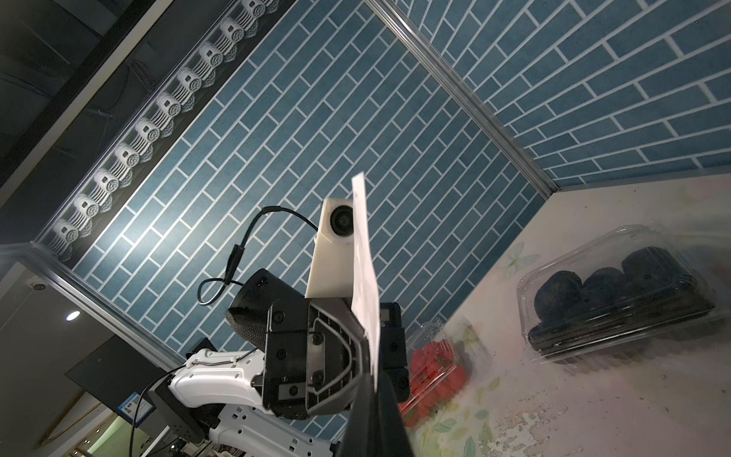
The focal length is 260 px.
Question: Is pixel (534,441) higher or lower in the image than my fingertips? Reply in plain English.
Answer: Pixel (534,441) is lower in the image.

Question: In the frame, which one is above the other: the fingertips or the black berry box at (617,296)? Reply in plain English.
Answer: The black berry box at (617,296) appears above the fingertips in the frame.

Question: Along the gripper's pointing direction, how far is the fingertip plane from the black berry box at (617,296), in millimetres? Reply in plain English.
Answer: Moving straight along its axis, the tool tip reaches the level of the black berry box at (617,296) after 196 millimetres.

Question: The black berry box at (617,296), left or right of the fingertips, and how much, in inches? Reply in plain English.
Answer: Lining my fingers up with the black berry box at (617,296) takes a sideways move of 12.1 inches right.

